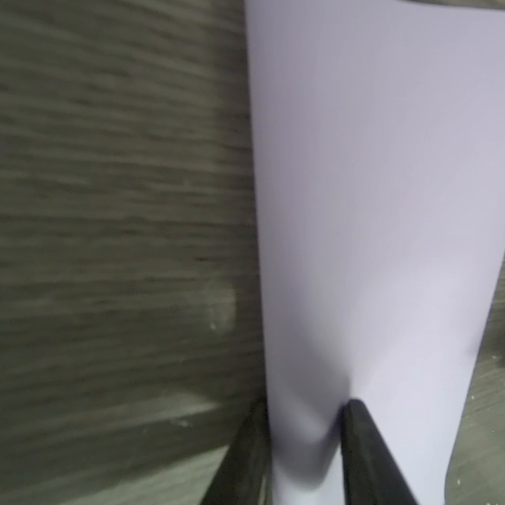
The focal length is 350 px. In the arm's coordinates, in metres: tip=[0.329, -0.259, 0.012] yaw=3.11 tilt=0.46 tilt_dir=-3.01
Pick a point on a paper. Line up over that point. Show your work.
Paper: at (400, 94)
Spot straight below the gripper: (298, 425)
Gap right in the picture ≈ 0.023 m
Gap up in the picture ≈ 0.078 m
Picture right, in the arm's axes = (cos(yaw), sin(yaw)) = (cos(3.11), sin(3.11)) = (-1.000, 0.032)
Picture up, in the arm's axes = (-sin(yaw), cos(yaw)) = (-0.032, -1.000)
Move = gap right * picture right + gap up * picture up = 0.023 * (-1.000, 0.032) + 0.078 * (-0.032, -1.000) = (-0.025, -0.077) m
New position = tip + move = (0.329, -0.259) + (-0.025, -0.077) = (0.304, -0.336) m
Length of the move = sqrt((-0.025)^2 + (-0.077)^2) = 0.081 m
Lined up to begin with (within 0.02 m)? 0.081 >= 0.02, so no
